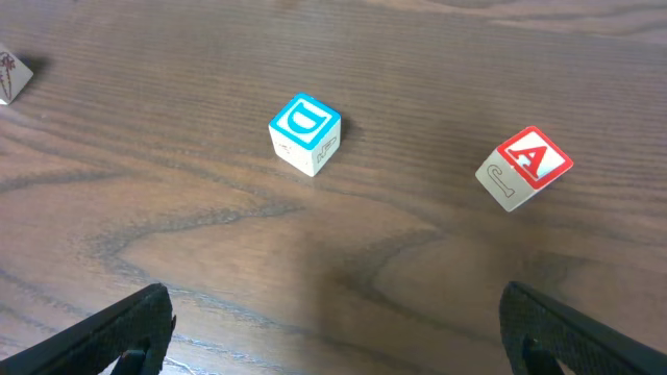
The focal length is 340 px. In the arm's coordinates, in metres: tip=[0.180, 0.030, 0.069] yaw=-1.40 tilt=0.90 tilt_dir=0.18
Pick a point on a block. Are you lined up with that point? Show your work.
Block: at (526, 163)
Going straight down, the gripper lands at: (331, 330)
Offset right in the image ≈ 0.100 m
Offset up in the image ≈ 0.078 m
Image right, in the arm's axes = (cos(yaw), sin(yaw)) = (cos(-1.40), sin(-1.40)) = (0.170, -0.985)
Image up, in the arm's axes = (-sin(yaw), cos(yaw)) = (0.985, 0.170)
Move = offset right × image right + offset up × image up = 0.100 × (0.170, -0.985) + 0.078 × (0.985, 0.170) = (0.094, -0.085) m
Target = tip + move = (0.180, 0.030) + (0.094, -0.085) = (0.274, -0.055) m
Distance to move = √(0.094² + (-0.085)²) = 0.127 m
Lined up (within 0.02 m)? 0.127 ≥ 0.02, so no
